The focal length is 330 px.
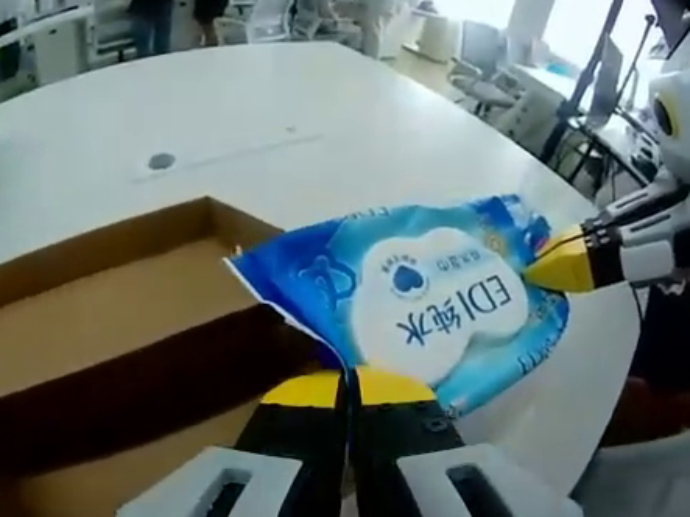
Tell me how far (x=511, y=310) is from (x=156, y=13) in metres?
2.81

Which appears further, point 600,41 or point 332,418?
point 600,41

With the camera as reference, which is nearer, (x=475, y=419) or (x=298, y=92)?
(x=475, y=419)

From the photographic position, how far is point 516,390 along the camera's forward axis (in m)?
0.27

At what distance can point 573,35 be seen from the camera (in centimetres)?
270.3

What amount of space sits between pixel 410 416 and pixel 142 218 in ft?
0.92

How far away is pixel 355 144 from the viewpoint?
19.73 inches

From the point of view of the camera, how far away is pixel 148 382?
169 millimetres

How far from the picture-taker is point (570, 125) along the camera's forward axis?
2.126ft

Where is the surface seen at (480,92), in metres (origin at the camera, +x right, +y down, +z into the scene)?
(1.036, -1.237, 2.115)

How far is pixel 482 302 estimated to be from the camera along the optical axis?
15.6cm

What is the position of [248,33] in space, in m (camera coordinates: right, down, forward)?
(-0.710, -1.591, 1.882)

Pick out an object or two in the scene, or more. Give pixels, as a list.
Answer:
- open cardboard shoe box [91,351]

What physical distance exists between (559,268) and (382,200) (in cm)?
28.1

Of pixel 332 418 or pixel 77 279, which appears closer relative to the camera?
pixel 332 418

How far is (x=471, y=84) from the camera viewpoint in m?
2.15

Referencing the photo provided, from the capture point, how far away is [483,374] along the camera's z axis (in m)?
0.14

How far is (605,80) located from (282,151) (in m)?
0.86
